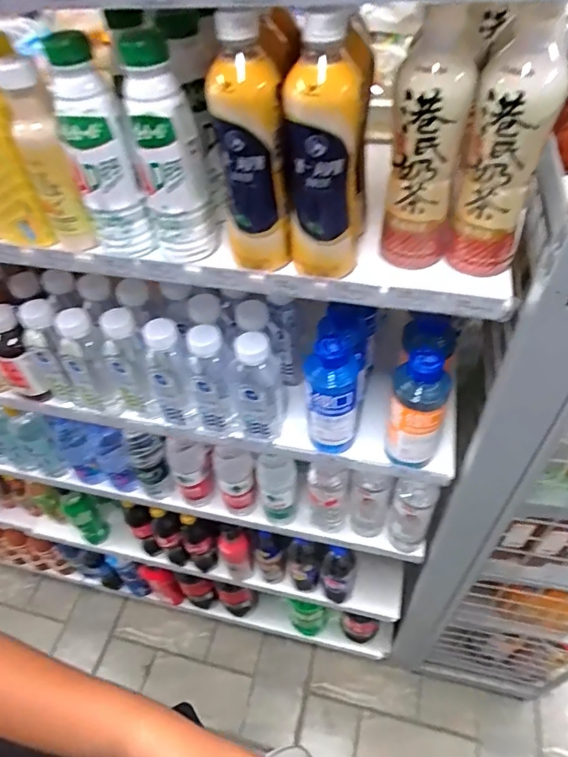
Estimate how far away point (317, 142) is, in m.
0.398
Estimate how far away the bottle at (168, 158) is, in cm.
48.0
